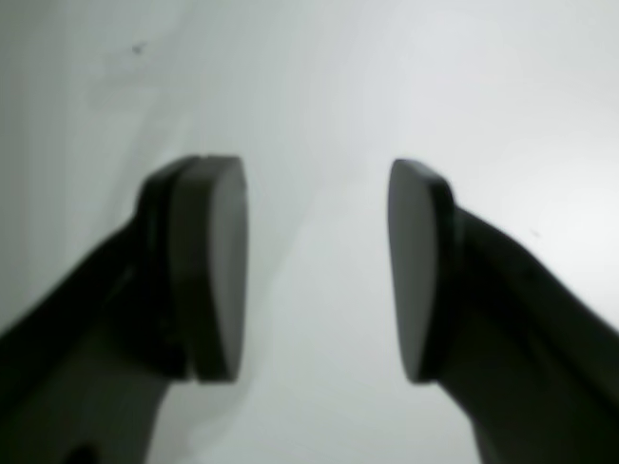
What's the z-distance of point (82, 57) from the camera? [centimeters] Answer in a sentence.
Along the camera's viewing axis, point (82, 57) is 24.6 cm out.
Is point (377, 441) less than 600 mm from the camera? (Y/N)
Y
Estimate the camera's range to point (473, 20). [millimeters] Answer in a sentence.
In this image, the depth of point (473, 20) is roughly 294 mm.
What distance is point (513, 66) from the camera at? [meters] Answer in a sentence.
The distance between the lens and point (513, 66) is 0.295 m.
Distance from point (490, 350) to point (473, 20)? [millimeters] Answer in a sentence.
The 3D distance between point (473, 20) and point (490, 350) comes to 263 mm.
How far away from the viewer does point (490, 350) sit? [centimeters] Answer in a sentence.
Seen from the camera, point (490, 350) lies at a depth of 8.0 cm.
